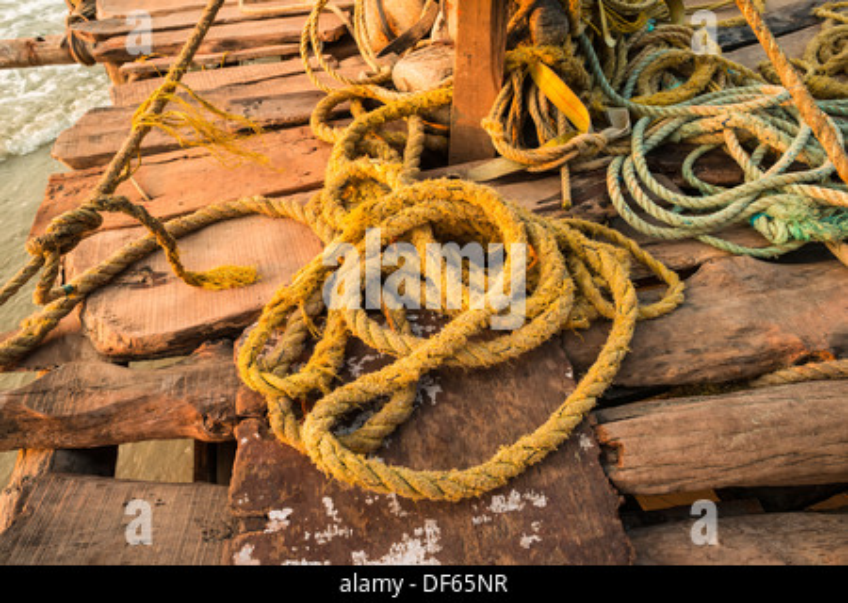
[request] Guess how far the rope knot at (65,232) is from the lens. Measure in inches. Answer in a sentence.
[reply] Looking through the camera, the rope knot at (65,232) is about 33.0 inches away.
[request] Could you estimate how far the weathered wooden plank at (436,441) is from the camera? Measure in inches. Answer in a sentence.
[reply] The camera depth at the weathered wooden plank at (436,441) is 33.2 inches.
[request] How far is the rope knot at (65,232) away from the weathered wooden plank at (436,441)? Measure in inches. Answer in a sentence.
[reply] The distance of the rope knot at (65,232) from the weathered wooden plank at (436,441) is about 19.5 inches.
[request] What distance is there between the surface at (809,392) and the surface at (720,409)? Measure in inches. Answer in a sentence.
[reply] The distance separating the surface at (809,392) and the surface at (720,409) is roughly 4.7 inches.
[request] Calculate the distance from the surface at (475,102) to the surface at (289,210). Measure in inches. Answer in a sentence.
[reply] In the real scene, the surface at (475,102) and the surface at (289,210) are separated by 13.6 inches, point to point.
